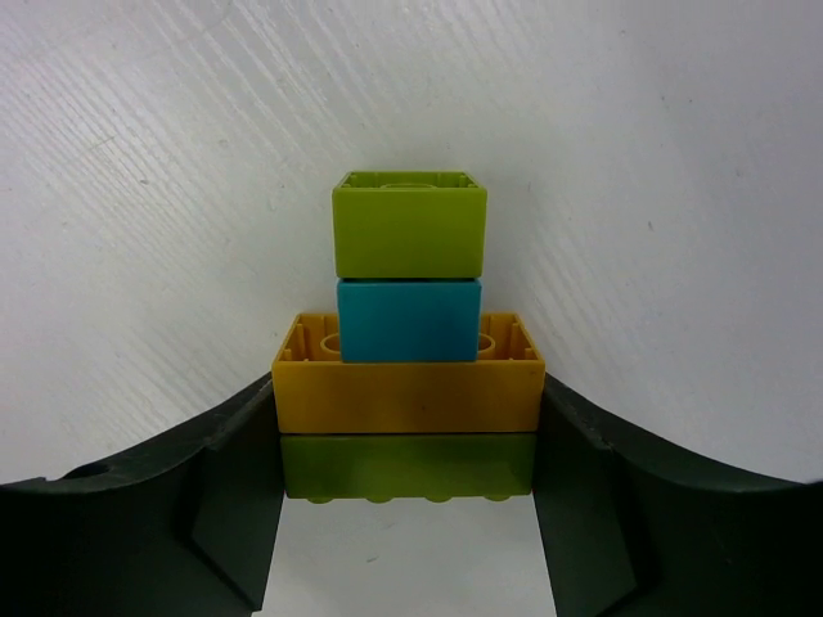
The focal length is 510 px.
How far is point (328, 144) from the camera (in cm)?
12.9
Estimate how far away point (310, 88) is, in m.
0.125
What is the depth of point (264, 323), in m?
0.146
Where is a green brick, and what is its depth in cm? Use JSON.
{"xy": [404, 224], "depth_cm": 10.5}
